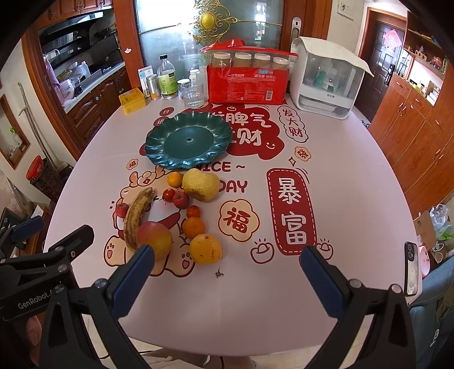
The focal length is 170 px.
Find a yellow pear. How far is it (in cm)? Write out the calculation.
Location: (199, 185)
Opposite edges: (182, 180), (218, 190)
Span in the image = √((218 - 182)² + (190 - 180)²) = 37 px
Real span ≈ 7.1 cm
Distance from the camera = focal length · real span / span in the image = 170 · 7.1 / 37 = 32.6 cm
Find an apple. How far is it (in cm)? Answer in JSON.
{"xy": [155, 235], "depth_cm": 26.0}
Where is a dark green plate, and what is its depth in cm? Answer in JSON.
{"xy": [188, 140], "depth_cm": 45.2}
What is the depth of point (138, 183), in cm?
38.5
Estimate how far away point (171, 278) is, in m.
0.275
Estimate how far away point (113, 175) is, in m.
0.402
